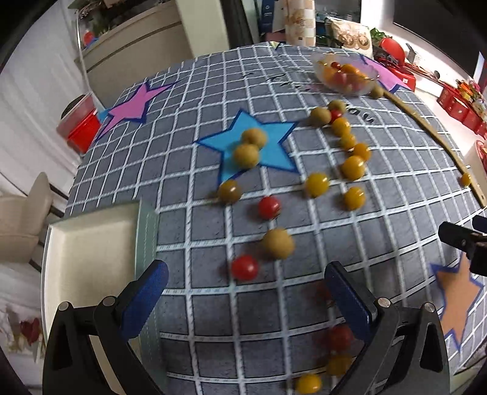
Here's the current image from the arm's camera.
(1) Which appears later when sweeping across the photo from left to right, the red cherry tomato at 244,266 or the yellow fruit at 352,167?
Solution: the yellow fruit
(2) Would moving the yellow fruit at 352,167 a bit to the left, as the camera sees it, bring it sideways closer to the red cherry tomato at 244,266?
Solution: yes
